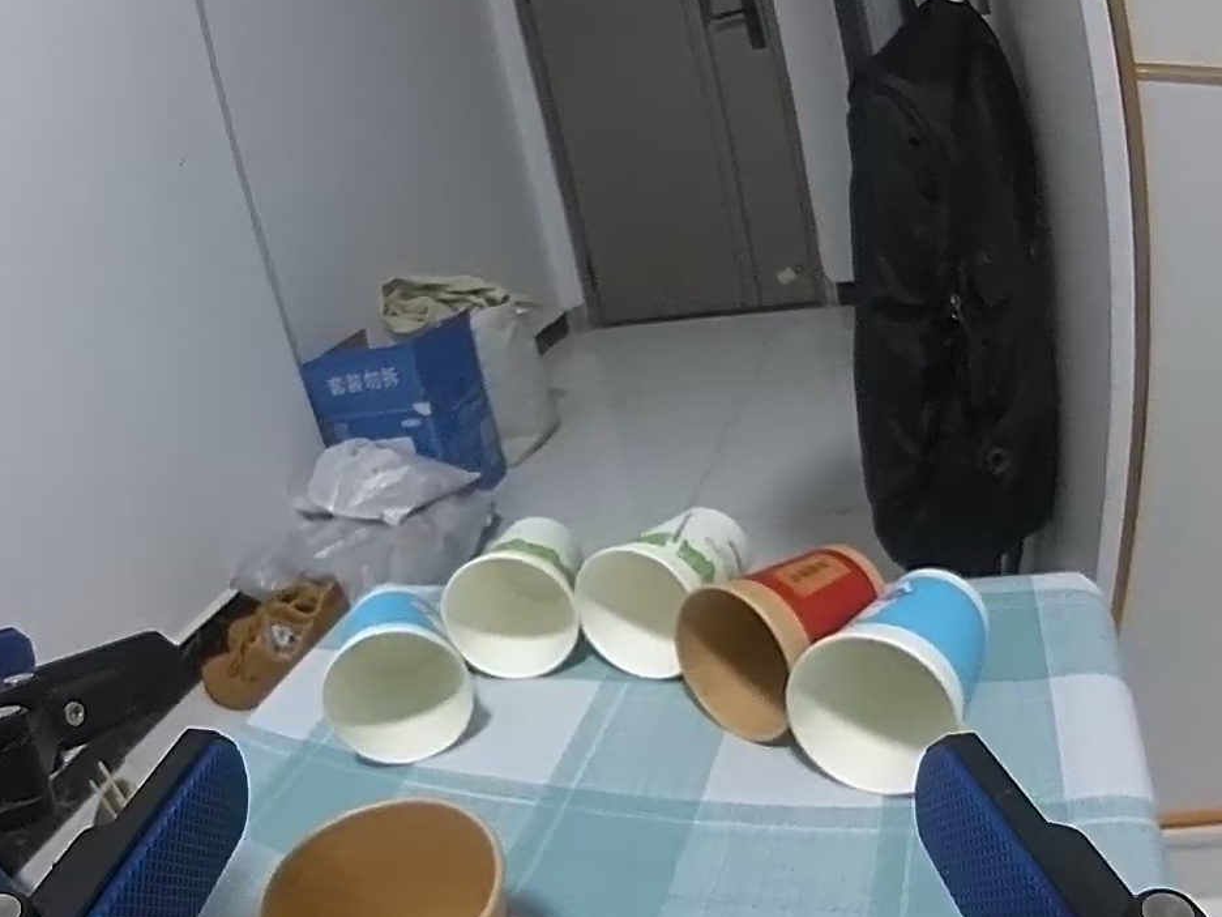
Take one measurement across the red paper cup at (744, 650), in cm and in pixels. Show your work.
True size ≈ 8.9 cm
Edges: (705, 709), (815, 549)
Size in the image = √((815 − 705)² + (709 − 549)²) = 194 px
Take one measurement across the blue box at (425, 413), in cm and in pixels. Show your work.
True size ≈ 34.6 cm
Edges: (326, 441), (487, 397)
Size in the image = √((487 − 326)² + (441 − 397)²) = 167 px
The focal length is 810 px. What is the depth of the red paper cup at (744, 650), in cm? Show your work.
Depth = focal length × true size ÷ size in the image = 810 × 8.9 ÷ 194 = 37.2 cm
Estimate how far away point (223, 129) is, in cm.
133.8
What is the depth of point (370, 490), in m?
1.434
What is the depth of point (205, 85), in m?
1.278
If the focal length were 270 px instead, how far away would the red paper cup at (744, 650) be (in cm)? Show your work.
Depth = focal length × true size ÷ size in the image = 270 × 8.9 ÷ 194 = 12.4 cm
